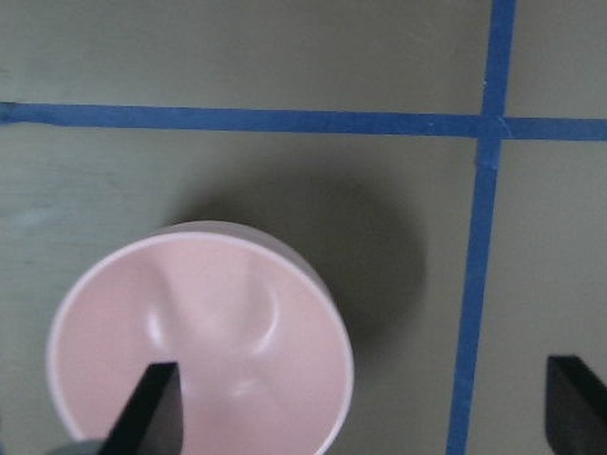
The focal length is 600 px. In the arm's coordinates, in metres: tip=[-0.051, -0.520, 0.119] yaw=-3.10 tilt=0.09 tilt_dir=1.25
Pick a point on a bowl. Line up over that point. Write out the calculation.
Bowl: at (216, 297)
Where the gripper would land: (349, 229)
Offset right in the picture ≈ -0.063 m
Offset up in the picture ≈ -0.031 m
Picture right, in the arm's axes = (cos(yaw), sin(yaw)) = (cos(-3.10), sin(-3.10)) = (-0.999, -0.042)
Picture up, in the arm's axes = (-sin(yaw), cos(yaw)) = (0.042, -0.999)
Move = offset right × picture right + offset up × picture up = -0.063 × (-0.999, -0.042) + (-0.031) × (0.042, -0.999) = (0.062, 0.034) m
Goal = tip + move = (-0.051, -0.520) + (0.062, 0.034) = (0.011, -0.486) m
Length of the move = √(0.062² + 0.034²) = 0.071 m
Lined up before the move (within 0.02 m)? 0.071 ≥ 0.02, so no
